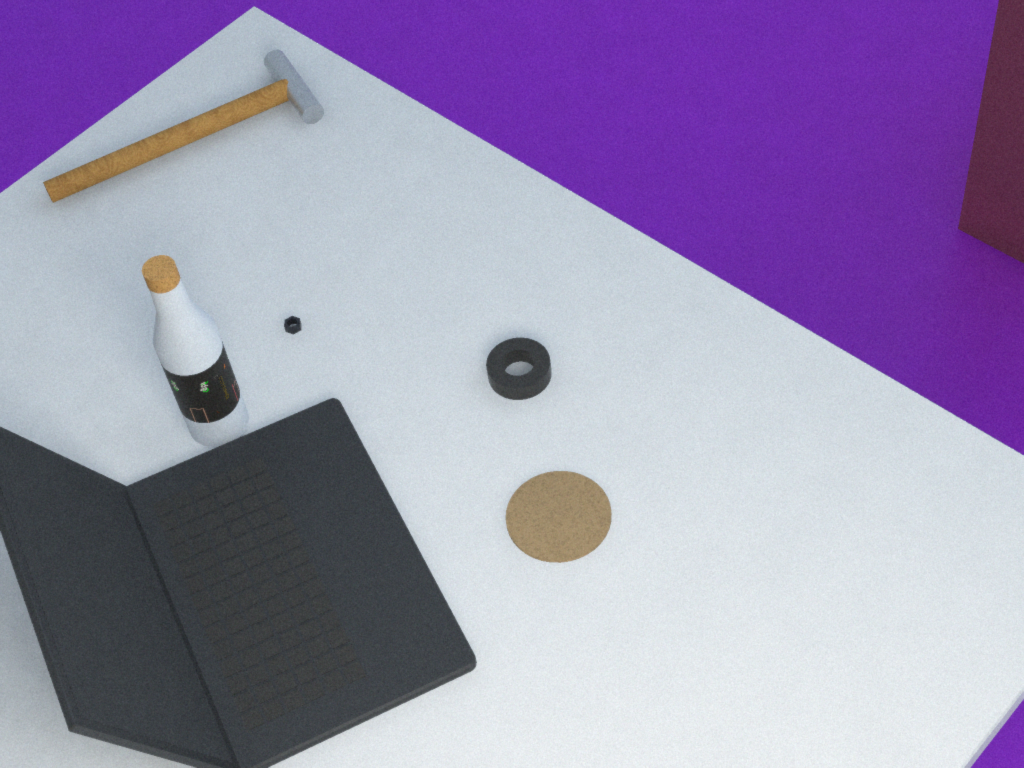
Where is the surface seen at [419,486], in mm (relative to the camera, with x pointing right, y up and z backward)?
(-87, -97, -1585)

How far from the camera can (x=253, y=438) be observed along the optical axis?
5.320ft

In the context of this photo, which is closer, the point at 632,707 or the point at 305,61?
the point at 632,707

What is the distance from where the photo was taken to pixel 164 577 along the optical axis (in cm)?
153.5

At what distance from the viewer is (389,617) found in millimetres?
1488

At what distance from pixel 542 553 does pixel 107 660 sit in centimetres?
39.9

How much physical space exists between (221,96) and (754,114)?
134.2 cm

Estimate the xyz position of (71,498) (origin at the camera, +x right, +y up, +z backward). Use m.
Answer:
(-0.391, -0.102, -1.490)

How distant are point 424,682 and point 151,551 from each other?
297 millimetres

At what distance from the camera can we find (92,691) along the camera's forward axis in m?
1.30

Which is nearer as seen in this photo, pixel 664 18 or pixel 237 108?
pixel 237 108

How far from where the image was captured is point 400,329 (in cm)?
170.3

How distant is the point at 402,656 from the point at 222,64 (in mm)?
833

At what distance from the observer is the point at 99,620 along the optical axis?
138.3cm

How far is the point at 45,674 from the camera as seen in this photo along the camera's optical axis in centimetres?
149.9

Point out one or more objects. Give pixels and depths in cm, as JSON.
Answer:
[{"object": "bottle", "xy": [194, 359], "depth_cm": 152.8}, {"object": "nut", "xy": [290, 322], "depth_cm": 171.7}]

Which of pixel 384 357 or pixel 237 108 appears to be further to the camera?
pixel 237 108

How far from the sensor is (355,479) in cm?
158.2
